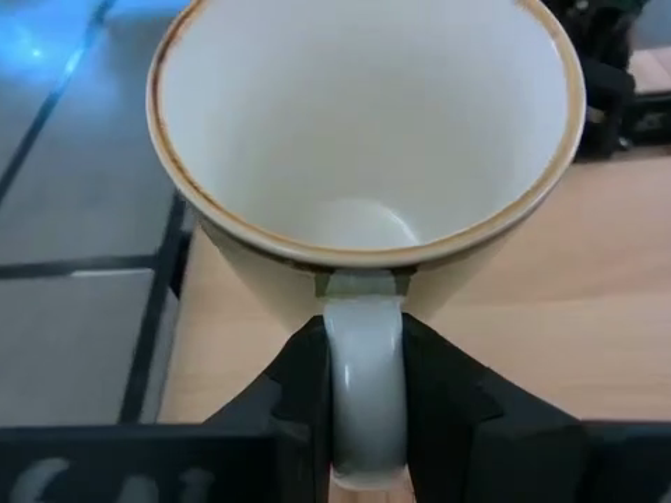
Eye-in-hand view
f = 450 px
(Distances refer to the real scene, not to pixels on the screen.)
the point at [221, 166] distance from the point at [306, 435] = 8.9 centimetres
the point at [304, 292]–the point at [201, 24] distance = 7.0 centimetres
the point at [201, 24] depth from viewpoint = 11.0 centimetres
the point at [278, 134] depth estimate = 14.0 centimetres
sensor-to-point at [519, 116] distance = 11.8 centimetres
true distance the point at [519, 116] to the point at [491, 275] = 16.8 centimetres
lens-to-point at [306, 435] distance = 5.6 centimetres
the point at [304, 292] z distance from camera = 10.6 centimetres
